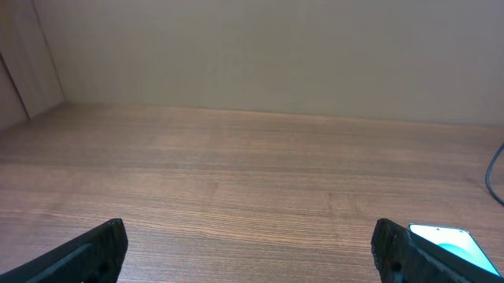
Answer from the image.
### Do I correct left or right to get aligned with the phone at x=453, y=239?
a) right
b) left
a

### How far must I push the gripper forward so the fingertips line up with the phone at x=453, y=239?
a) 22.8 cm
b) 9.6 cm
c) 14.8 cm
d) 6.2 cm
c

